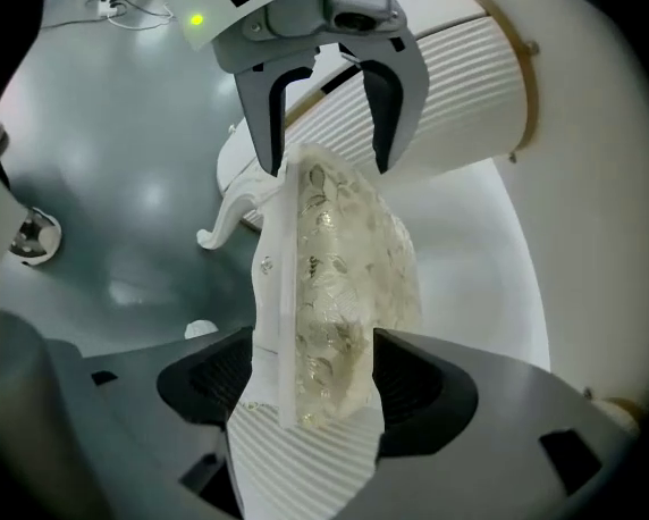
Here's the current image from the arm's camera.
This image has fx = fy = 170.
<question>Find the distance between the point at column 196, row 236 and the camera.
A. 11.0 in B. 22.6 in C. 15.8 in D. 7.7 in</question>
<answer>C</answer>
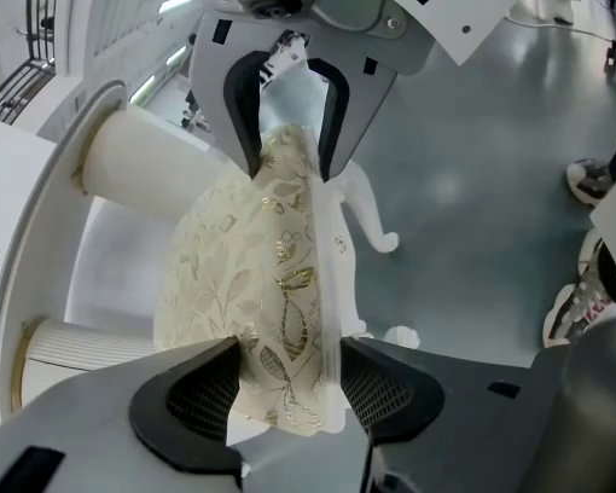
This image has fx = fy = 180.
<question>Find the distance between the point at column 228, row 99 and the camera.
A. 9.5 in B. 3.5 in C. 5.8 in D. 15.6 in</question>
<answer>B</answer>
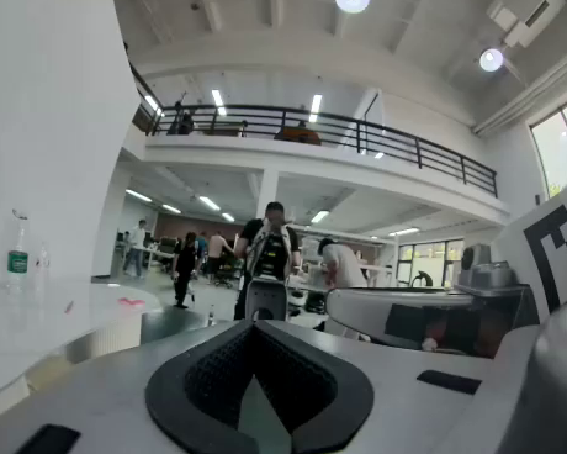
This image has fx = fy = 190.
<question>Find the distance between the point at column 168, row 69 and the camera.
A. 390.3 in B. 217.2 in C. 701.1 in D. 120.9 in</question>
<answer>D</answer>
